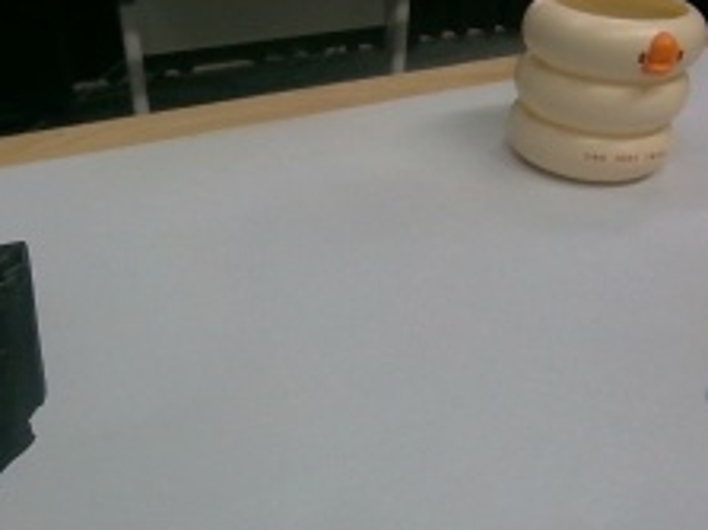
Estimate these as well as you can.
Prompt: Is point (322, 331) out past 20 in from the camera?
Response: no

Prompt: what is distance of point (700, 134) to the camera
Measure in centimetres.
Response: The camera is 50.1 cm from point (700, 134).

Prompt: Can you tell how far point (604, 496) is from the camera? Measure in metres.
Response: Point (604, 496) sits about 0.248 m away.

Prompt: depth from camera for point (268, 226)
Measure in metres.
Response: About 0.383 m from the camera.

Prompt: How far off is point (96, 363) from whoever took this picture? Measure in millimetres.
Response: About 288 mm from the camera.

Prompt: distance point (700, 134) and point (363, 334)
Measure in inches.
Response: Looks like 13.0 in.

